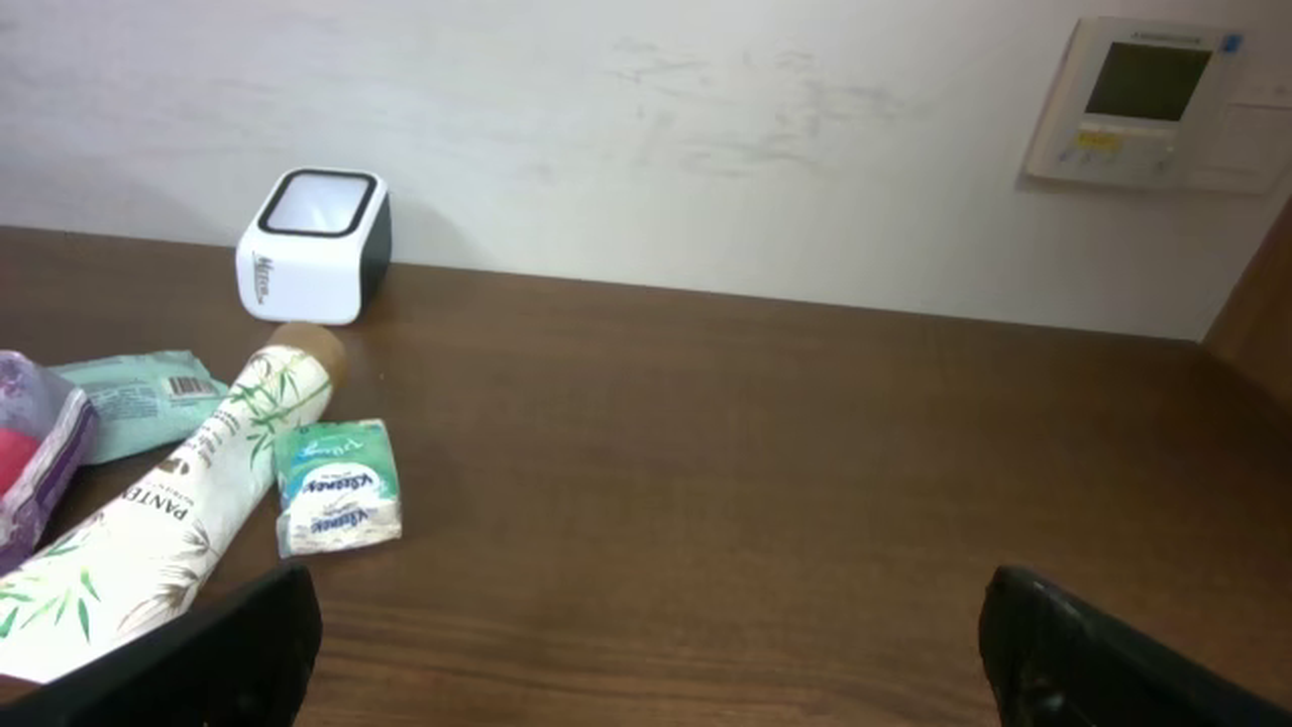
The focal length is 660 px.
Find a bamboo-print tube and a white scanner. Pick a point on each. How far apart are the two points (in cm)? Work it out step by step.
Bamboo-print tube: at (174, 503), depth ≈ 27.5 cm
White scanner: at (313, 247), depth ≈ 47.9 cm
Offset across the image ≈ 15.0 cm
Depth offset = 47.9 − 27.5 = 20.4 cm
Total distance = √(offset across the image² + depth offset²) = √(15.0² + 20.4²) = 25.3 cm
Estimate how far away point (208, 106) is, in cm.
55.9
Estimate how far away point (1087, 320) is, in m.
0.649
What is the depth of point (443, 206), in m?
0.599
